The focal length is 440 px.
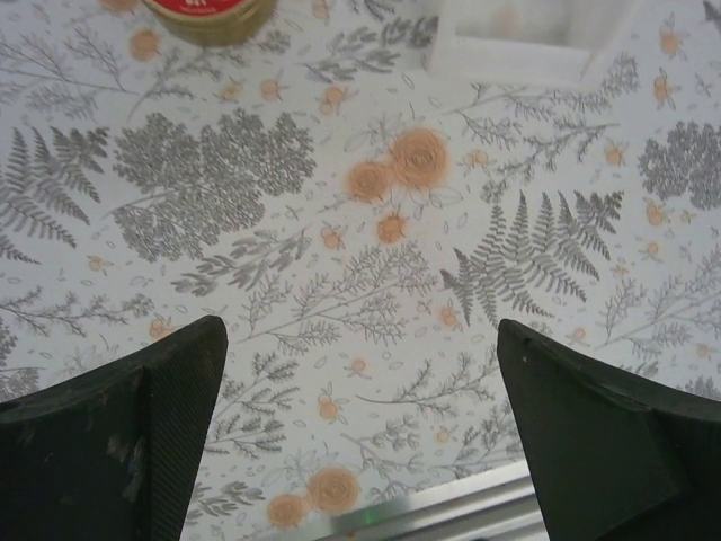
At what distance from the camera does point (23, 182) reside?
0.317m

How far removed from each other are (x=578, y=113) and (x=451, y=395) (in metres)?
0.241

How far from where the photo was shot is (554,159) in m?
0.340

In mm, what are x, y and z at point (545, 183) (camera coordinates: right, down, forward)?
(147, -68, 341)

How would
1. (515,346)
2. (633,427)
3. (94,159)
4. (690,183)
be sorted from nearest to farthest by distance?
1. (633,427)
2. (515,346)
3. (94,159)
4. (690,183)

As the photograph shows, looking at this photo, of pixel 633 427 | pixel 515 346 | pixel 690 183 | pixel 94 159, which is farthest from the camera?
pixel 690 183

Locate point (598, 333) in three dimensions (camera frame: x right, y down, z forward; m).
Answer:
(0.196, 0.050, 0.353)

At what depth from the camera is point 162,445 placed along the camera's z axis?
0.321 feet

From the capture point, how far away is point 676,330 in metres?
0.357

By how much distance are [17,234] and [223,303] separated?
15.7 cm

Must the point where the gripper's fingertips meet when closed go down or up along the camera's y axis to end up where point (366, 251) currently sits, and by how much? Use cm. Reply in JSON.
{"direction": "up", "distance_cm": 3.4}

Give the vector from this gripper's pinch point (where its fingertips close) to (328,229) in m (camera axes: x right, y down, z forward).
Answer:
(-0.022, -0.050, 0.185)

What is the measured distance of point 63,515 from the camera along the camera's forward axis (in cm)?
6.7

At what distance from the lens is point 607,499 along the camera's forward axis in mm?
87

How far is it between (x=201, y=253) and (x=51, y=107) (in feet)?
0.485

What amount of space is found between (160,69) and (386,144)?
17.3 centimetres

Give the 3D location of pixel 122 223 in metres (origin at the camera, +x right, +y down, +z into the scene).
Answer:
(-0.173, -0.035, 0.324)

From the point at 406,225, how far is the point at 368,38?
0.141 meters

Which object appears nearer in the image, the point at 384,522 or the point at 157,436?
the point at 157,436

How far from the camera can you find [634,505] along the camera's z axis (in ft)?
0.260

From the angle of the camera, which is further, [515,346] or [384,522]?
[384,522]

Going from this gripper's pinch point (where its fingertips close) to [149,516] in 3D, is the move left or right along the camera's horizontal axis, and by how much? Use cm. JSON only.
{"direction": "left", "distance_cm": 4.5}

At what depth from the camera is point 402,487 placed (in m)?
0.354

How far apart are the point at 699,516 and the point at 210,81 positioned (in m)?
0.346

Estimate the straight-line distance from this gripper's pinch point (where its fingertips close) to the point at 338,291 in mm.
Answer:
190

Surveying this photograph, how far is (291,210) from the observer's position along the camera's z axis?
0.331 meters

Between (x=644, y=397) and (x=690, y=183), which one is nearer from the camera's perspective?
(x=644, y=397)
